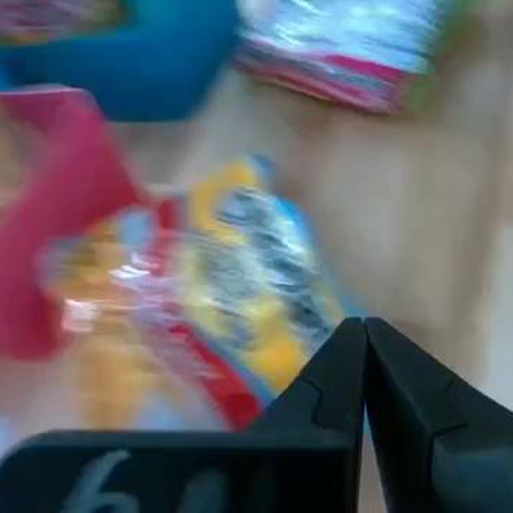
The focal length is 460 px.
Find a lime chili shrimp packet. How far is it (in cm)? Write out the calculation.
Location: (190, 284)
Opposite edges: (74, 369), (316, 258)
Size in the image = sqrt((316 - 74)^2 + (369 - 258)^2) = 266 px
Actual size: about 9.2 cm
Distance = focal length * actual size / size in the image = 460 * 9.2 / 266 = 15.9 cm
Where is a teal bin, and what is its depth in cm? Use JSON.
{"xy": [146, 66], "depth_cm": 26.3}
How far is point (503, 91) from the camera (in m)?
0.223
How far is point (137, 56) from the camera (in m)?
0.257
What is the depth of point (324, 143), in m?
0.240
